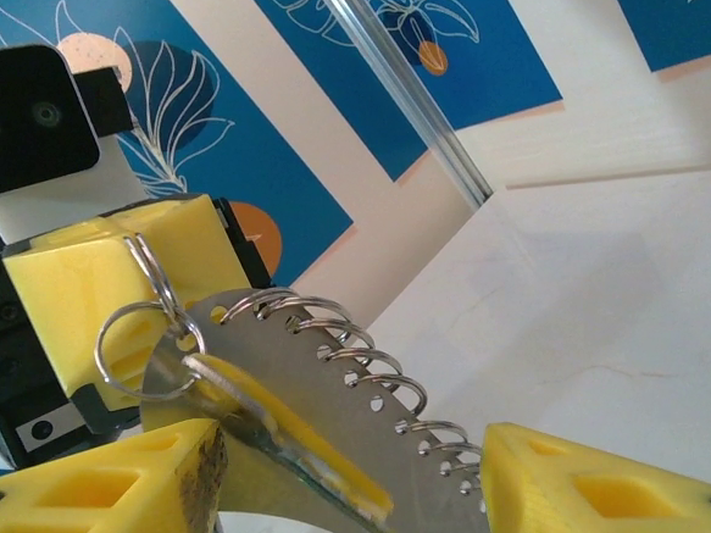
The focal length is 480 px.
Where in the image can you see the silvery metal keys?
[361,373]

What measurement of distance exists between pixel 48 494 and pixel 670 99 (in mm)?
672

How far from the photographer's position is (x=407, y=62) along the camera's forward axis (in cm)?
84.2

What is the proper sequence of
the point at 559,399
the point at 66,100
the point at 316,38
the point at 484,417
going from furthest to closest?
the point at 316,38, the point at 484,417, the point at 559,399, the point at 66,100

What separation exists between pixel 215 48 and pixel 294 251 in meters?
0.35

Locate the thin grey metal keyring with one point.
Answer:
[125,340]

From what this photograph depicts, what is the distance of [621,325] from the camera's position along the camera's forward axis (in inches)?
18.60

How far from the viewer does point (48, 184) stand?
16.0cm

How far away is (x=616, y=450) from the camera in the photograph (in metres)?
0.38

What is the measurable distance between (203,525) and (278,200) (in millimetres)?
745

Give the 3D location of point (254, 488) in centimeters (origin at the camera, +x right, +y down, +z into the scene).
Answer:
(-2.1, 4.6, 9.8)

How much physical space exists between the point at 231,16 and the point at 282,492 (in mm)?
811

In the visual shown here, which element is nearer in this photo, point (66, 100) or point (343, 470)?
point (343, 470)

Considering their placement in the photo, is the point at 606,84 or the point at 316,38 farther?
the point at 316,38

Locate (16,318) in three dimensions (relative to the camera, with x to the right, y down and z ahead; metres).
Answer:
(-0.107, 0.017, 0.148)

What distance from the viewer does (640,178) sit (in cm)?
63.1

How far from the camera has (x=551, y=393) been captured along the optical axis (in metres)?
0.46

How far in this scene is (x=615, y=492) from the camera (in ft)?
0.23

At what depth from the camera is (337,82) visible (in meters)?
0.83
